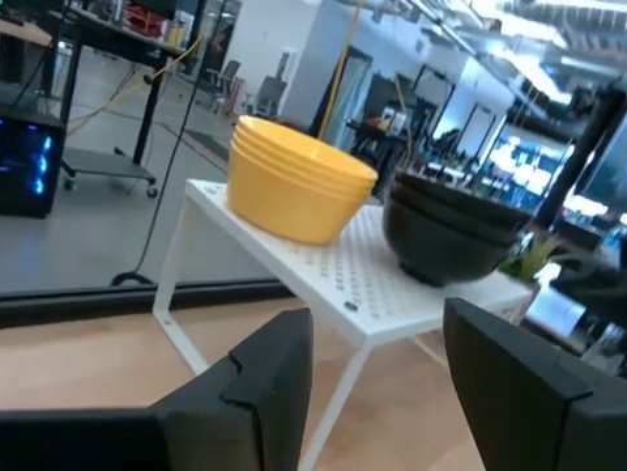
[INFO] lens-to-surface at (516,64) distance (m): 3.72
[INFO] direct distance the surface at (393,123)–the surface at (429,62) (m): 0.65
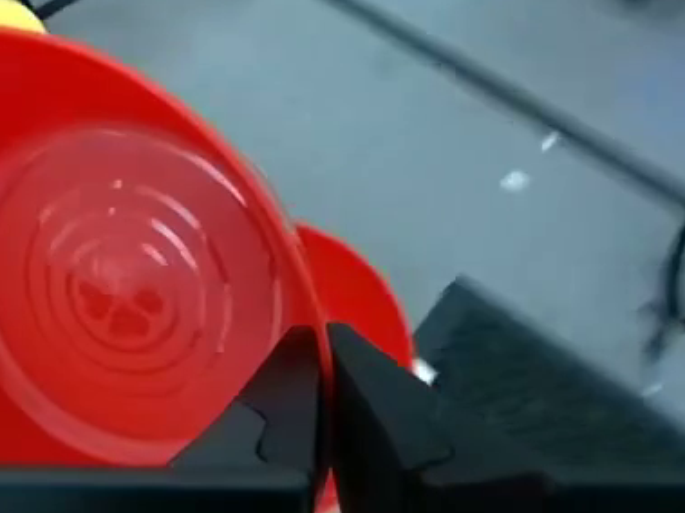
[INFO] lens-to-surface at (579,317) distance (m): 1.38
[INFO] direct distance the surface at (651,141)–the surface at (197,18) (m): 1.33
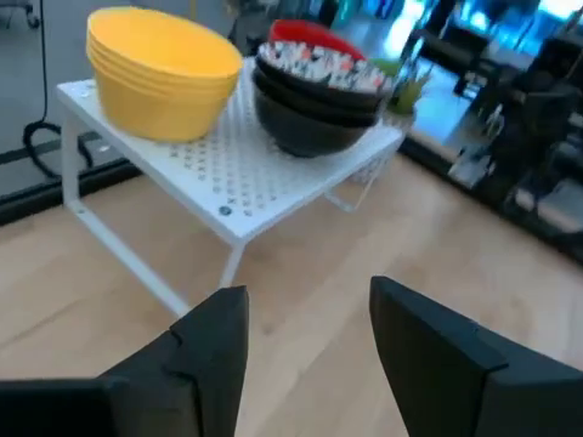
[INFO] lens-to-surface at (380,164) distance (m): 0.65
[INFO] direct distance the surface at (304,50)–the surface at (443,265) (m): 0.36
